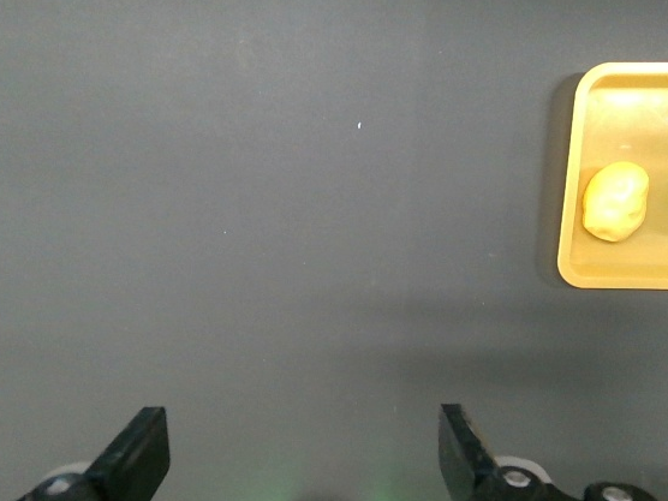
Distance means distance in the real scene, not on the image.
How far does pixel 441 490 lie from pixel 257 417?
0.286 m

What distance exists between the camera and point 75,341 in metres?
0.643

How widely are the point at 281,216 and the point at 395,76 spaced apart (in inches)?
8.71

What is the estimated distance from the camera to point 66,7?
0.563 meters

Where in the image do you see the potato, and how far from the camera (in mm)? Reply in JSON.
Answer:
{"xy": [614, 201], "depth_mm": 532}

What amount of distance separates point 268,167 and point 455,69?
0.256m

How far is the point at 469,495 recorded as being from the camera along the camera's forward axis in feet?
0.362

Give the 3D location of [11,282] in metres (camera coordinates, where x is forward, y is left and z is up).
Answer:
(0.630, 0.441, -0.044)

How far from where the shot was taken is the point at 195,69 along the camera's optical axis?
56.9 cm

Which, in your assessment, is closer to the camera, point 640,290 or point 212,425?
point 640,290

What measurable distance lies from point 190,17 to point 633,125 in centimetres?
54.7

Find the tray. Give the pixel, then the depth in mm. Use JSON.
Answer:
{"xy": [642, 267], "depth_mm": 586}

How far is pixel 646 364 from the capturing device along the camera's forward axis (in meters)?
0.615

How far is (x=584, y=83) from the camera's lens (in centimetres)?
52.9

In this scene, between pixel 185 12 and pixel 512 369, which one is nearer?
pixel 185 12

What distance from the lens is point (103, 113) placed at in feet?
1.915

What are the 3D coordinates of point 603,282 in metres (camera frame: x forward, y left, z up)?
(0.568, -0.332, -0.040)

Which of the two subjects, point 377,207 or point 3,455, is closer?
point 377,207

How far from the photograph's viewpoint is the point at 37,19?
566 millimetres
